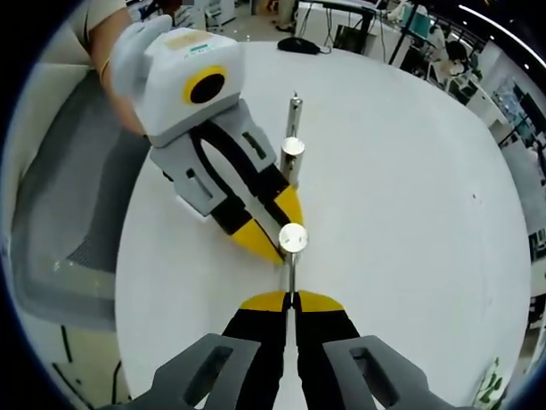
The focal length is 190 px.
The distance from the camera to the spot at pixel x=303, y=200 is 20.0 cm.
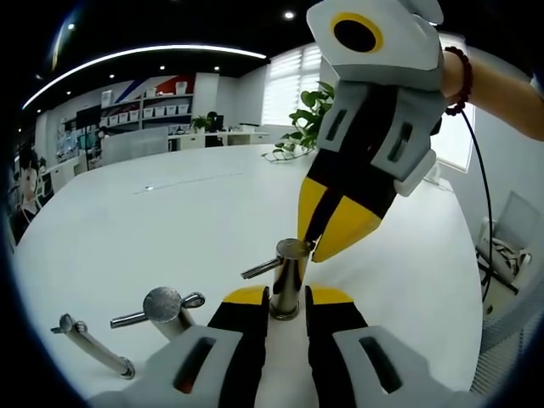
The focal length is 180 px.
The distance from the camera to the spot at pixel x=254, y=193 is 34.7 cm.
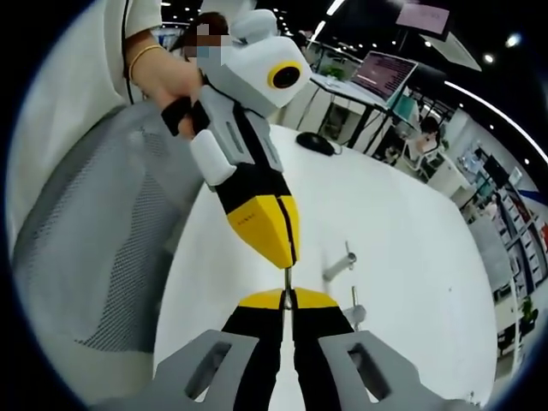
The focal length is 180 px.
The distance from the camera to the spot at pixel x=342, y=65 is 331.4 cm.
